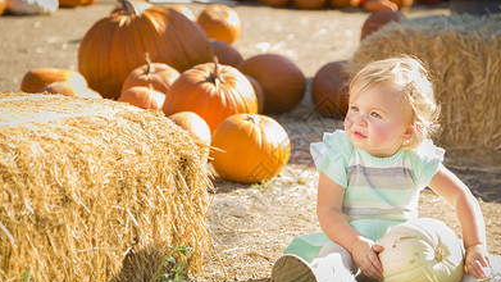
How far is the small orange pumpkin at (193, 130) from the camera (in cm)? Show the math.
Endpoints: (174, 113), (210, 145)
Real size ≈ 32.7 cm
Apparent size = √((210 - 174)² + (145 - 113)²) = 48 px
Focal length ≈ 620 px
Depth = focal length · real size / apparent size = 620 · 32.7 / 48 = 422.4 cm
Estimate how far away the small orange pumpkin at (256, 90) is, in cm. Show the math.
Endpoints: (249, 75), (261, 112)
Real size ≈ 34.8 cm
Apparent size = √((261 - 249)² + (112 - 75)²) = 39 px
Depth = focal length · real size / apparent size = 620 · 34.8 / 39 = 553.2 cm
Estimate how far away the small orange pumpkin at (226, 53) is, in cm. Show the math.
Endpoints: (211, 50), (242, 57)
Real size ≈ 31.3 cm
Apparent size = √((242 - 211)² + (57 - 50)²) = 32 px
Depth = focal length · real size / apparent size = 620 · 31.3 / 32 = 606.4 cm
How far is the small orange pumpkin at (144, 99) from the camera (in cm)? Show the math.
Endpoints: (121, 94), (163, 106)
Real size ≈ 31.9 cm
Apparent size = √((163 - 121)² + (106 - 94)²) = 44 px
Depth = focal length · real size / apparent size = 620 · 31.9 / 44 = 449.5 cm
